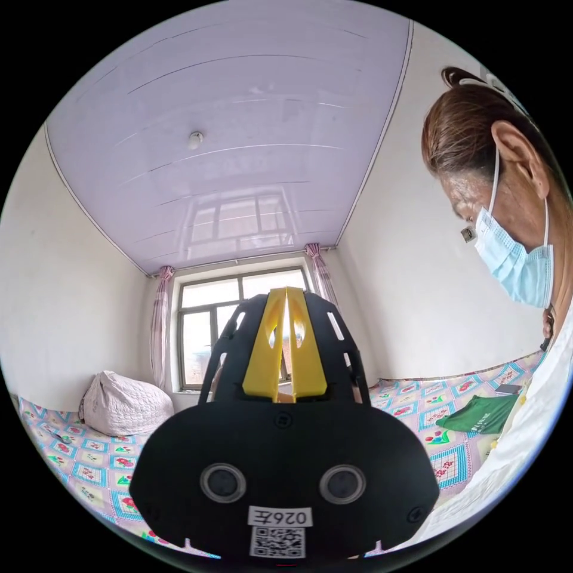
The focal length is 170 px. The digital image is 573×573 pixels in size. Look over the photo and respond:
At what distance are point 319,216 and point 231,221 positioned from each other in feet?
4.882

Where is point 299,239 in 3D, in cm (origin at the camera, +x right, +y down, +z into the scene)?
(17.2, -105.1, 321.9)

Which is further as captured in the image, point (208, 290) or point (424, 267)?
point (208, 290)

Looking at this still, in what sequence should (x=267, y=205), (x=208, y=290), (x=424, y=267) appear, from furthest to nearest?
(x=208, y=290) → (x=267, y=205) → (x=424, y=267)

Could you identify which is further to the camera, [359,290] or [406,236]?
[359,290]

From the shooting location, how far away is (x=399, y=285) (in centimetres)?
213.0

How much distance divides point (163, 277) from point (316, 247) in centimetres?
330.4

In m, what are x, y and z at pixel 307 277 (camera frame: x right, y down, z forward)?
(0.355, -0.319, 3.595)

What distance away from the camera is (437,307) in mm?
1543

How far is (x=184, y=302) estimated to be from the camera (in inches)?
125.25

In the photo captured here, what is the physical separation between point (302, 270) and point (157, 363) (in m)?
3.539

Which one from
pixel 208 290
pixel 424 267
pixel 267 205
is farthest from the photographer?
pixel 208 290

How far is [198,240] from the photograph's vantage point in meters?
2.589

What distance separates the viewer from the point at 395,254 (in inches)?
81.42

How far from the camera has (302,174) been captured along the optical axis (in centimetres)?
190.4

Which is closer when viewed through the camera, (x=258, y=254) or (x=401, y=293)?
(x=401, y=293)

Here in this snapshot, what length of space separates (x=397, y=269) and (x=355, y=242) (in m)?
1.087

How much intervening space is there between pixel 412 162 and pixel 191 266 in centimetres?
416.2

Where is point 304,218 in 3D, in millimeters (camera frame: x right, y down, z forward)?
(232, -1262, 2716)

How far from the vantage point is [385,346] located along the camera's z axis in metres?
2.625

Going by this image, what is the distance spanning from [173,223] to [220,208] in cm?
81.3

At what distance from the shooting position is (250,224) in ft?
8.500

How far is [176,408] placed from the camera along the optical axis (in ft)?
6.936
